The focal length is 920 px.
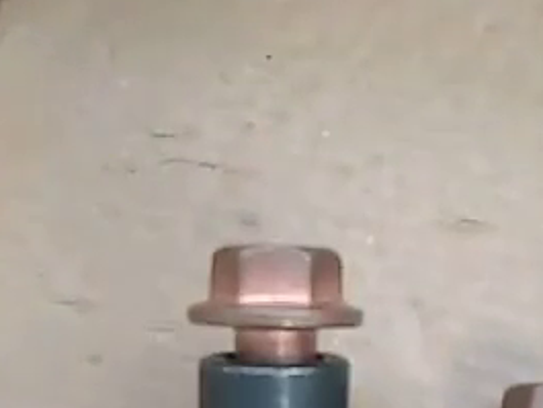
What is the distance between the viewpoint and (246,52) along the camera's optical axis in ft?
0.58

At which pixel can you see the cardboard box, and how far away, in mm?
(392, 52), 170 mm

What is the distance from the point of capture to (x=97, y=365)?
0.16m

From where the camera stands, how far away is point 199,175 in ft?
0.56

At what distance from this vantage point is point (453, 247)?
0.497 ft

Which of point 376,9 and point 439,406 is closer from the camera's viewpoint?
point 439,406

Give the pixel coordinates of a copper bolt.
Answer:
(273, 292)

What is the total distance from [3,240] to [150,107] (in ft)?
0.12

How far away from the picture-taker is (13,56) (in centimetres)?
19.4

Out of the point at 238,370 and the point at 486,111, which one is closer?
the point at 238,370

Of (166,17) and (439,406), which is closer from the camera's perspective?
(439,406)

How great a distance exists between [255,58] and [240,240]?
3.6 cm

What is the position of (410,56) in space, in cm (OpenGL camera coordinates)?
(2.5, 2.6, -16.8)

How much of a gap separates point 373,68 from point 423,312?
47 mm

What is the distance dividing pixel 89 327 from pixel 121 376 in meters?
0.01

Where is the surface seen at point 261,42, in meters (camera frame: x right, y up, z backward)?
(-0.002, 0.030, -0.178)

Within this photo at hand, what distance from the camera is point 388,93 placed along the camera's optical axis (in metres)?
0.17

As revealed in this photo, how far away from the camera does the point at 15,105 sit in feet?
0.62

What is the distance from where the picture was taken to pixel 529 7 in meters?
0.17
